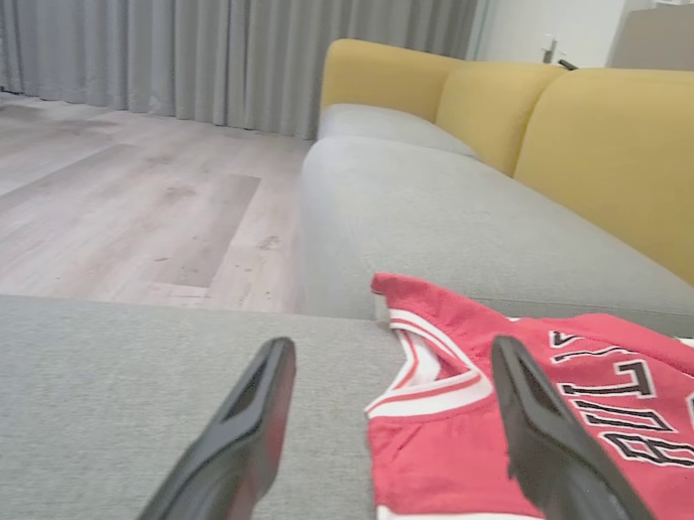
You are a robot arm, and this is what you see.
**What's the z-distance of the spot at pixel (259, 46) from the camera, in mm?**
3393 mm

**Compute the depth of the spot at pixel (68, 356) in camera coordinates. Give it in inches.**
12.2 in

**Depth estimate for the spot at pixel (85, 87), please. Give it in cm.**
340.8 cm

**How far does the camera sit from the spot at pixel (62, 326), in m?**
0.349 m

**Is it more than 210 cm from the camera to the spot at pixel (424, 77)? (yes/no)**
yes

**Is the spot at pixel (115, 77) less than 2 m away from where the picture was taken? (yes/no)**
no

